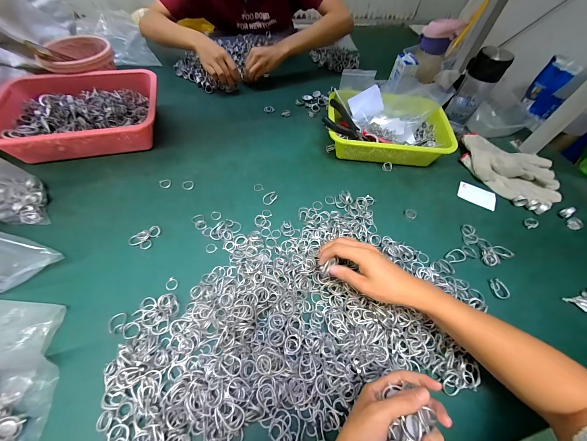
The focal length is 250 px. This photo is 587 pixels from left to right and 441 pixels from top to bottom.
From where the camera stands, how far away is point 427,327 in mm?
355

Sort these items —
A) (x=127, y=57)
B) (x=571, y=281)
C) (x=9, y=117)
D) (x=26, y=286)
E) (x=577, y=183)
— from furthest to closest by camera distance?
(x=127, y=57), (x=577, y=183), (x=9, y=117), (x=571, y=281), (x=26, y=286)

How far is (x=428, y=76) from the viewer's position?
667mm

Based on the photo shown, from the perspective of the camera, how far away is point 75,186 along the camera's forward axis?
473 mm

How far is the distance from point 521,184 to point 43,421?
910mm

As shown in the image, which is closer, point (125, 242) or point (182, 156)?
point (125, 242)

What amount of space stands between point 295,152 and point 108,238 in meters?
0.398

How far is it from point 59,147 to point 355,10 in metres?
2.127

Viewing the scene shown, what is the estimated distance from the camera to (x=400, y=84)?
0.655 m

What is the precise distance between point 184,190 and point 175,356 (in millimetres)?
299

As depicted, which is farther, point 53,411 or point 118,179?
point 118,179

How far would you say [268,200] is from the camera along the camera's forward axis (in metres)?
0.494

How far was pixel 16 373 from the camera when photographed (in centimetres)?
32.0

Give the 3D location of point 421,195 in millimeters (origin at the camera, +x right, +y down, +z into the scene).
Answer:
(268, -52, 516)

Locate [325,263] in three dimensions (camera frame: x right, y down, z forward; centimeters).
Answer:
(4.5, 5.9, 34.5)

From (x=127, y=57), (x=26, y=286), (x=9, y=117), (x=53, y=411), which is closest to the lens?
(x=53, y=411)

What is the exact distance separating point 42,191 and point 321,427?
0.606m

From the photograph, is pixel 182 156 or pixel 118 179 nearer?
pixel 118 179

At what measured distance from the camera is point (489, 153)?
58.6cm

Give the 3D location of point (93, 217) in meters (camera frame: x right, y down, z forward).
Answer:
(-0.358, -0.005, 0.442)

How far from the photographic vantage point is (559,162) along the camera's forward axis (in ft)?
1.982

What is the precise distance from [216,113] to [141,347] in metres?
0.517

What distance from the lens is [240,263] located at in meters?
0.405
